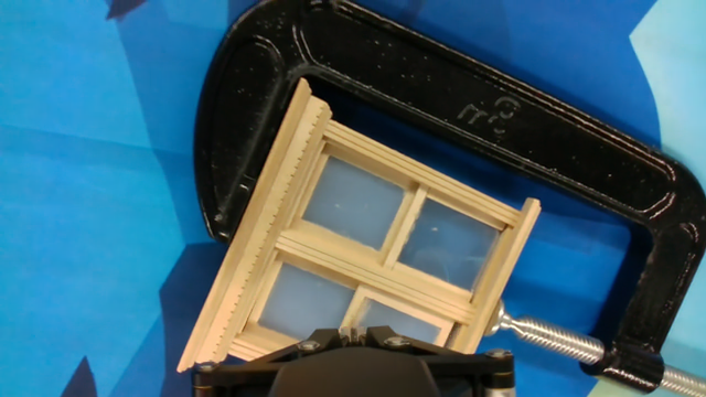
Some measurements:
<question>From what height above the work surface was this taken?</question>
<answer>Around 27.6 centimetres</answer>
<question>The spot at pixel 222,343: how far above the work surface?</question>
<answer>Around 1.8 centimetres</answer>
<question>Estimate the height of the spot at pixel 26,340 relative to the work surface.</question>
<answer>Around 0.0 centimetres</answer>
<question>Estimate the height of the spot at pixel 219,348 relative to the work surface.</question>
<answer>Around 1.8 centimetres</answer>
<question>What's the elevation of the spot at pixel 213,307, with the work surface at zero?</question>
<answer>Around 1.9 centimetres</answer>
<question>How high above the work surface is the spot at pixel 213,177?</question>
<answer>Around 1.8 centimetres</answer>
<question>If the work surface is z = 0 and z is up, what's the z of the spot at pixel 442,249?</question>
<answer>Around 0.0 centimetres</answer>
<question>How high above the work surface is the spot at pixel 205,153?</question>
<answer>Around 1.6 centimetres</answer>
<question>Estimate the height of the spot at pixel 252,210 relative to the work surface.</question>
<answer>Around 2.2 centimetres</answer>
